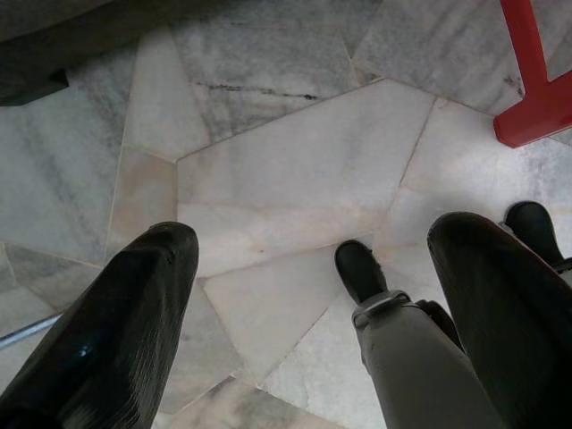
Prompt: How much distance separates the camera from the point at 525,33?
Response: 480 mm.

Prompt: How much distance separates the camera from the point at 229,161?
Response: 666 mm.

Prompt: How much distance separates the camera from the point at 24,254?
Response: 732 mm.

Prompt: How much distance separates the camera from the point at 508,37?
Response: 595 mm.

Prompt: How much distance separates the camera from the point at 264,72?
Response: 644 mm.

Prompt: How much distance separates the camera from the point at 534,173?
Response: 608 mm.

